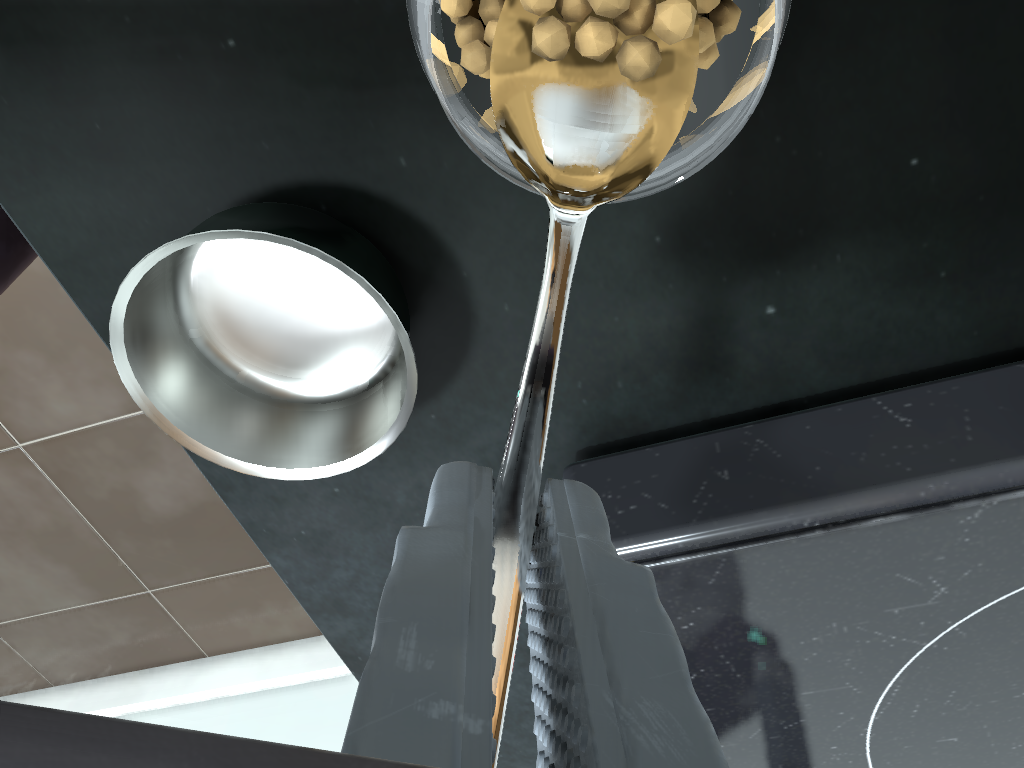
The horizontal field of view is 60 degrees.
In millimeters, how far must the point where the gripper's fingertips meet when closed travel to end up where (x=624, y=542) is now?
132

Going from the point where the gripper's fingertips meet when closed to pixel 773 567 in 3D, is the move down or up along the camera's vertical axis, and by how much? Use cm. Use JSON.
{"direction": "down", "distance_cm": 3.2}

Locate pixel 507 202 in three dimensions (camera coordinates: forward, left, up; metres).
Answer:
(0.295, 0.001, 0.060)

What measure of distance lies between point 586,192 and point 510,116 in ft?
0.068

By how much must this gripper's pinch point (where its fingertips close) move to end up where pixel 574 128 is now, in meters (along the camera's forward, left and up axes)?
(-0.004, -0.013, 0.080)

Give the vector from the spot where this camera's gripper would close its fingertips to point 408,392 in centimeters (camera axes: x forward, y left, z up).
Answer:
(11.2, 3.4, 2.6)

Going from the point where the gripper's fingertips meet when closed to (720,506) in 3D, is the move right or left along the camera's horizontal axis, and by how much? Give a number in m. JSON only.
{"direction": "right", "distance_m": 0.071}

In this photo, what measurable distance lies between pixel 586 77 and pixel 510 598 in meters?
0.106

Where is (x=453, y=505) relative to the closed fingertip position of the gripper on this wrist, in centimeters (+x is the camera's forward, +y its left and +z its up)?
(-2.8, 1.0, 0.8)

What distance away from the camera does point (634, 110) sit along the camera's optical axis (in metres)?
0.179

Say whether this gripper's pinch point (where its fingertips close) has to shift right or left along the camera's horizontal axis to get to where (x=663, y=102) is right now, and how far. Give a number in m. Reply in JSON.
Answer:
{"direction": "right", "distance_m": 0.030}

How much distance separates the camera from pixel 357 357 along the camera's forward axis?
0.334 meters

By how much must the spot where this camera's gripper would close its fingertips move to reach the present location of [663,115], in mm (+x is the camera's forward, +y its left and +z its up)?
(-8, -30, 82)

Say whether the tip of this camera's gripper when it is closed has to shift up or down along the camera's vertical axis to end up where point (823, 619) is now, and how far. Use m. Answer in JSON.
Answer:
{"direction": "down", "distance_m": 0.054}

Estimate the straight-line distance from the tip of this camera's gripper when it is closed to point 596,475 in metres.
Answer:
0.156

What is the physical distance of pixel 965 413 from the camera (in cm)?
29.8

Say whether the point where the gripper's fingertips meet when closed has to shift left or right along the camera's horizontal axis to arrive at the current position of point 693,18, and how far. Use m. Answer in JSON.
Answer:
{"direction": "right", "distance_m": 0.034}

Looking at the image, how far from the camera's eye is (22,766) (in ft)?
0.206

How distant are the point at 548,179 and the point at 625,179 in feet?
0.049

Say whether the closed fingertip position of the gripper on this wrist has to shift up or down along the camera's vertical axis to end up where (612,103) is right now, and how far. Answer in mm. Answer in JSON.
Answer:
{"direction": "up", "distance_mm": 86}
